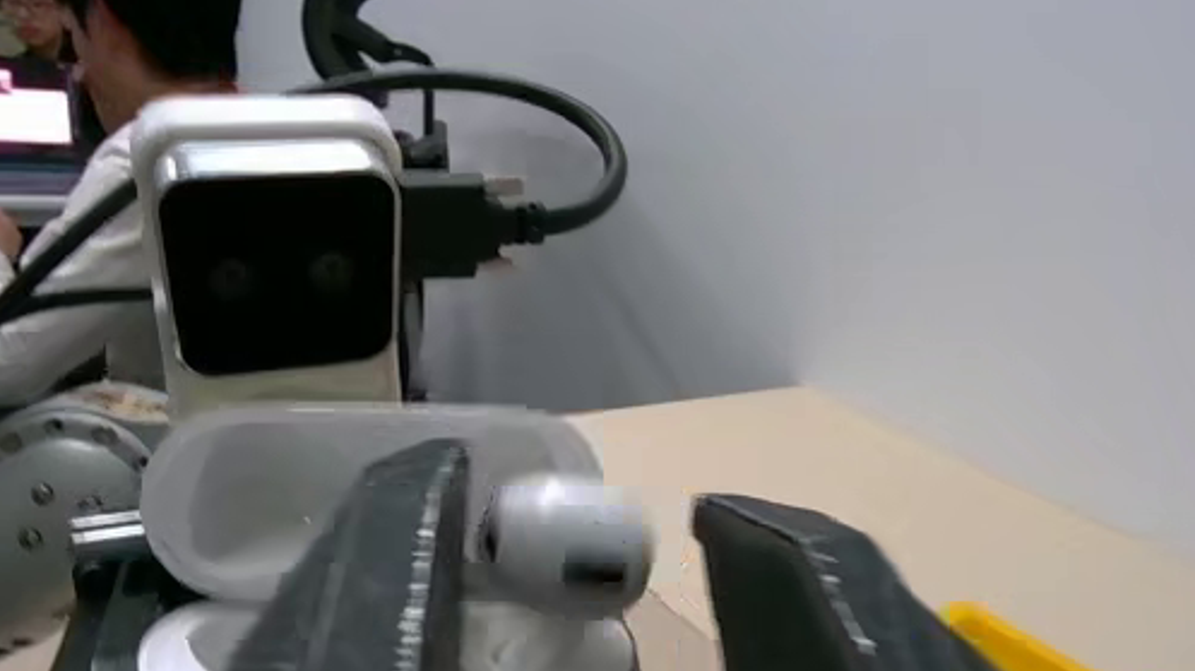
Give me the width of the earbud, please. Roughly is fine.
2 cm

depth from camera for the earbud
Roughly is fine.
10 cm

